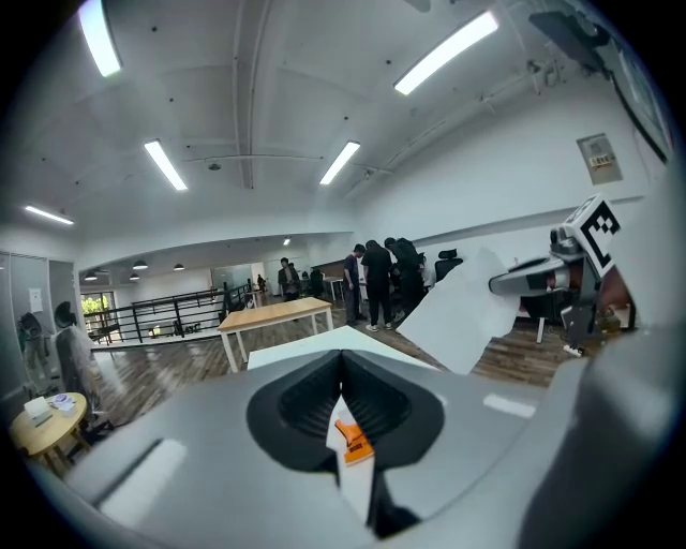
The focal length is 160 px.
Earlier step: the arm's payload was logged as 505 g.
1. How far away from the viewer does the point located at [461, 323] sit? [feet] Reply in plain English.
0.6 feet or so.
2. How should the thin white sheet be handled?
Hold it gently by an edge and move it slowly so it doesn't bend or crease.
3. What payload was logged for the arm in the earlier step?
The logged payload was 505 g.
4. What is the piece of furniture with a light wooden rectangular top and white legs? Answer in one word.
Table
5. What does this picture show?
A fisheye view past a gripper's dark jaws shows a large white room with tables, a black railing, a second robot arm holding a white sheet, and several people standing in the background.
